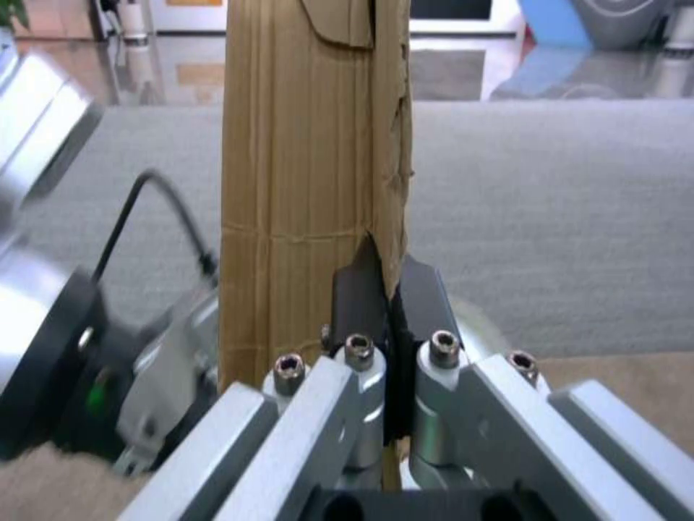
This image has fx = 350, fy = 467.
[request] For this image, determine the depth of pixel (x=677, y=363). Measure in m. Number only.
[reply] 0.727
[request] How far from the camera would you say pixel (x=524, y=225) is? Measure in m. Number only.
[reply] 1.179
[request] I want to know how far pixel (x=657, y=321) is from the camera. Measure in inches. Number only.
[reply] 32.5
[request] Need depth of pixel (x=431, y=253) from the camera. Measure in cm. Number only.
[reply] 105.0
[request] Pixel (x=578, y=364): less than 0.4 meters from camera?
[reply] nope
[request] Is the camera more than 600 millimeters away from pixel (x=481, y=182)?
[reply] yep
